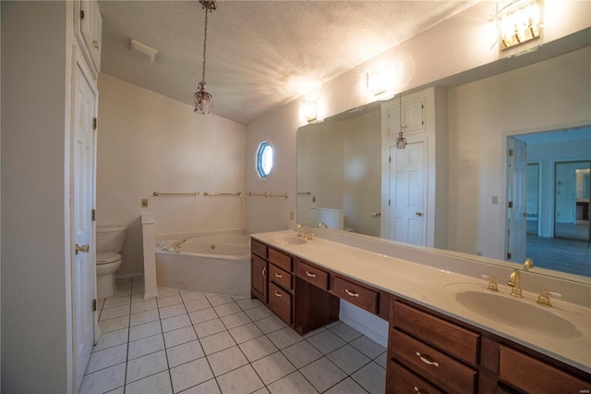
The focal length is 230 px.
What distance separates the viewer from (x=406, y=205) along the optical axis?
1653 mm

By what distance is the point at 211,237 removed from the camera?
3.70m

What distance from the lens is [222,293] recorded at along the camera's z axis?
2744 mm

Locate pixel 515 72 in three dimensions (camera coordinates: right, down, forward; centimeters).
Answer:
(115, -65, 119)

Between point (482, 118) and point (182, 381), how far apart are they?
2442mm

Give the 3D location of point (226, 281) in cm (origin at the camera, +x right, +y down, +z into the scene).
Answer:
(-82, 101, 272)

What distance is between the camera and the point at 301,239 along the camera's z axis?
2.44m

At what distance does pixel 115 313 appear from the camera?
2.27 metres

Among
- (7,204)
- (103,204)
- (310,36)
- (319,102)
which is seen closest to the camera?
(7,204)

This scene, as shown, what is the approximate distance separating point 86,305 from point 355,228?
2.08 metres

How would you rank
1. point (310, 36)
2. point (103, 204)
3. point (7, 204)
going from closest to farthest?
point (7, 204) → point (310, 36) → point (103, 204)

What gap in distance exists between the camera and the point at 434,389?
3.30 ft

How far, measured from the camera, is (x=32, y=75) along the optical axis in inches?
40.8

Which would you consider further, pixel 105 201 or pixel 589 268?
pixel 105 201

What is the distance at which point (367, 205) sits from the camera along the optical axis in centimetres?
195

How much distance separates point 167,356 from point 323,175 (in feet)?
6.67

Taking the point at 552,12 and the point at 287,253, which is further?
the point at 287,253

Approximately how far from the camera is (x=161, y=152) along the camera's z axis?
3334 millimetres

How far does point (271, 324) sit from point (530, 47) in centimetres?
257

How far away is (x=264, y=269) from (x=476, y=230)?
176 cm

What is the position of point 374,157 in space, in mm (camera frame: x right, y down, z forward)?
(645, -321, 1864)

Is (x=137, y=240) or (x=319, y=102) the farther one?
(x=137, y=240)

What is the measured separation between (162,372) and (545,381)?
197 centimetres
